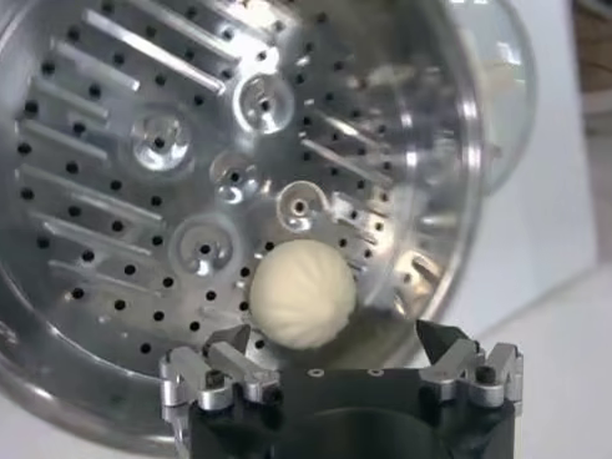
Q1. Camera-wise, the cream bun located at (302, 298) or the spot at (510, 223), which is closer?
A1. the cream bun located at (302, 298)

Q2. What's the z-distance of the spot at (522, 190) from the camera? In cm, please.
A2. 56 cm

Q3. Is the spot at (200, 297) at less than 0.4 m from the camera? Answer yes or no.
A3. yes

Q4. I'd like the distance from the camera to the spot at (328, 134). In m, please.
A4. 0.29 m

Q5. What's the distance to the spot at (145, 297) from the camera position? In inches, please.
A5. 10 in

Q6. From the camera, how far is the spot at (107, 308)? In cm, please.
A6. 25 cm

